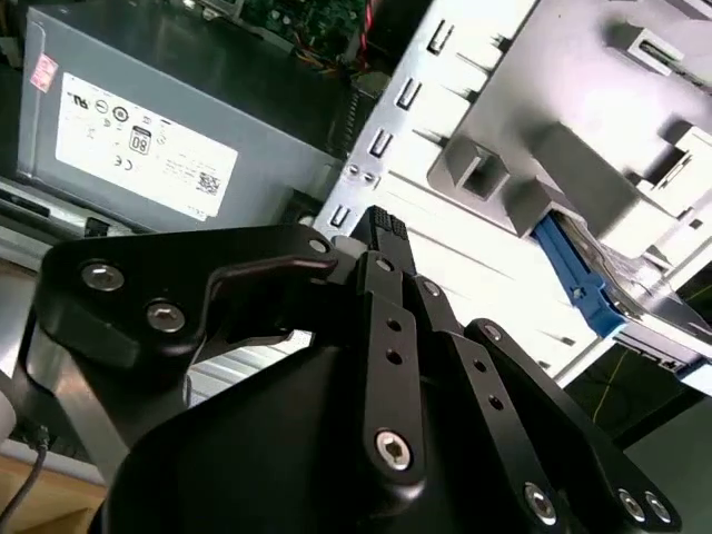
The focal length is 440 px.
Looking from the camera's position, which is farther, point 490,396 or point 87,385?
point 490,396

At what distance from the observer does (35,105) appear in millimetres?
191

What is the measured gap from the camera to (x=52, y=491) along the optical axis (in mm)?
887

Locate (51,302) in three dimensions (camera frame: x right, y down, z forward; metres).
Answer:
(-0.046, 0.006, 0.067)

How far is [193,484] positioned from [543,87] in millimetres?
344

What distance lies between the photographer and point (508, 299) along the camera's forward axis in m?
0.43

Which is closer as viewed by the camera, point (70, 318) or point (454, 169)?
point (70, 318)

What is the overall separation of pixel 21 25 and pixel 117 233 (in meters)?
0.20

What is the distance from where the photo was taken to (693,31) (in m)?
0.29

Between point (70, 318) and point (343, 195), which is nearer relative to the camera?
point (70, 318)

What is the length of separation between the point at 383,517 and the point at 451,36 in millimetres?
153

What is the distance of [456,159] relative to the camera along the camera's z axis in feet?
1.11

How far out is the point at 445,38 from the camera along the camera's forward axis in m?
0.16

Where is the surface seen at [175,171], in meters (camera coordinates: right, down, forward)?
(-0.084, -0.043, 0.205)

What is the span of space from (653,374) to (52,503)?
185.3 centimetres

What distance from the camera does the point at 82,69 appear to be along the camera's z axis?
0.18 metres

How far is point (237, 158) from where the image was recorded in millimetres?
200

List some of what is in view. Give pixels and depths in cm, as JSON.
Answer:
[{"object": "disk", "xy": [573, 273], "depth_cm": 28.1}]
